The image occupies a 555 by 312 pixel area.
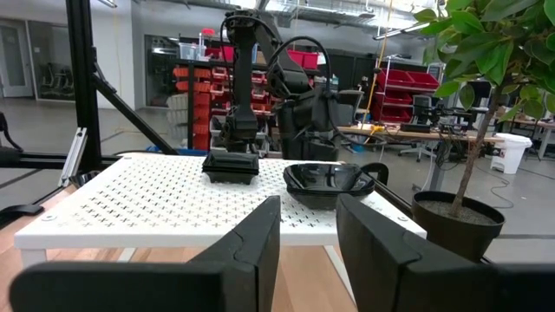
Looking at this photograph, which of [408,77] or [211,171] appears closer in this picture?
[211,171]

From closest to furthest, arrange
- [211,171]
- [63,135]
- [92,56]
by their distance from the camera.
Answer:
1. [211,171]
2. [92,56]
3. [63,135]

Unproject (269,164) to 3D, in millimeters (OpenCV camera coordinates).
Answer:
(-13, 10, 404)

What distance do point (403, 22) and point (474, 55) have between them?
4.637 metres

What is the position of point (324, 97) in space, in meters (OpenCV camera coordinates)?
(0.081, -0.103, 0.488)

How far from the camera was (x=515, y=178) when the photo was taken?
11.829ft

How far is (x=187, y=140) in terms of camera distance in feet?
7.910

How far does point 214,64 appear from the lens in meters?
2.199

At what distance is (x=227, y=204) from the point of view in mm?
265

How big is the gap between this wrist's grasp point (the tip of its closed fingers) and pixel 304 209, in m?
0.162

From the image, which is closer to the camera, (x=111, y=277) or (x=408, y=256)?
(x=111, y=277)

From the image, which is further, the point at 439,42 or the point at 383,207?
the point at 439,42

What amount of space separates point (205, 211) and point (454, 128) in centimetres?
297.8

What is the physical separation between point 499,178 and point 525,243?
1.705 metres

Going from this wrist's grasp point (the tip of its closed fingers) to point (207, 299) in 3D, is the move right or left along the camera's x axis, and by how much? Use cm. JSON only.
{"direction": "left", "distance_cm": 2.0}

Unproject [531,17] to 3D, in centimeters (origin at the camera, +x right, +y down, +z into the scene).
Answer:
(23.4, -12.9, 25.9)

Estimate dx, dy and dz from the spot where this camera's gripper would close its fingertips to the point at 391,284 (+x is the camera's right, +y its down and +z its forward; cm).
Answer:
(1.6, 1.1, -4.5)

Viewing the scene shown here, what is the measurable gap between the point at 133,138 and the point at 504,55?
138.47 inches

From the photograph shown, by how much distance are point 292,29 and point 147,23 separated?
220.0 cm

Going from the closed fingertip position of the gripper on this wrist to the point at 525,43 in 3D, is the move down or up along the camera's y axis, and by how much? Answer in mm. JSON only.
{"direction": "up", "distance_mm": 133}

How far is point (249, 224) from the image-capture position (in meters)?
0.078

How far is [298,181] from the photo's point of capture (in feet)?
0.892

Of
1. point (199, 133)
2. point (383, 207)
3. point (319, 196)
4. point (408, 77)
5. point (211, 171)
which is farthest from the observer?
point (408, 77)

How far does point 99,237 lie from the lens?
0.196m

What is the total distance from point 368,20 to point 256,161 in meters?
4.529

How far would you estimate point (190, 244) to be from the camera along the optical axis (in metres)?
0.209

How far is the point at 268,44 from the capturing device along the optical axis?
58.5 centimetres
